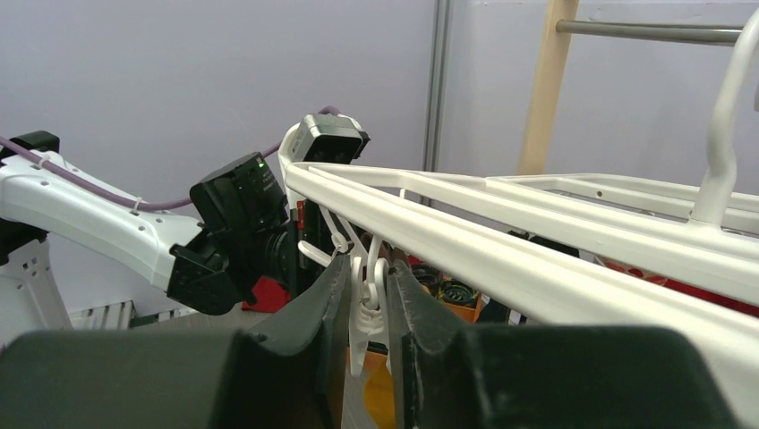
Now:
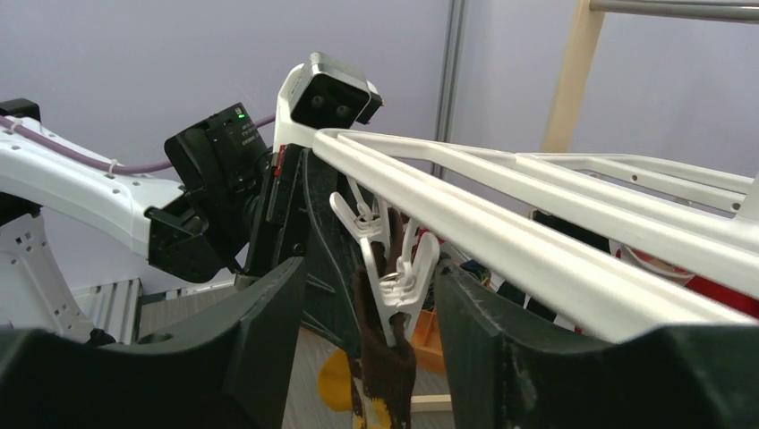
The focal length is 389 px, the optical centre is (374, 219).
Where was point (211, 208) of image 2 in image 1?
moved
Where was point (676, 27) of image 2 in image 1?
[642, 49]
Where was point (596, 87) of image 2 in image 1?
[573, 105]
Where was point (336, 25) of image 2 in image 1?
[324, 51]
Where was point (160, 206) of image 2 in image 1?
moved
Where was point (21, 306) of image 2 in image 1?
[10, 328]
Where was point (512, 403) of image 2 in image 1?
on the gripper
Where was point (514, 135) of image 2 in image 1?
[499, 153]
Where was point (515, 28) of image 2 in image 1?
[496, 51]
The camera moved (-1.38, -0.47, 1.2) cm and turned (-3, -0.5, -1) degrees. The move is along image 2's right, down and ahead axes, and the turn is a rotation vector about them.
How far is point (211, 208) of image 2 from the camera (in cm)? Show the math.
Match in image 1: it moved, so can't triangulate
Estimated depth ≈ 30.9 cm
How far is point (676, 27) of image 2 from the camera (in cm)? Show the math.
Match in image 1: (642, 49)
Lens distortion: small
Corrected for the turn = (642, 49) rotated by (3, 0.5, 1) degrees = (657, 28)
Shift in x = 657 - 676 = -19 px
Pixels from centre = 657 - 374 = 283 px
Depth = (focal length · move right - pixels from centre · move ahead) / shift = (389 · (-1.38) - 283 · 1.2) / (-19) = (-536.82 - 339.6) / (-19) = -876.42 / (-19) = 46.1 cm
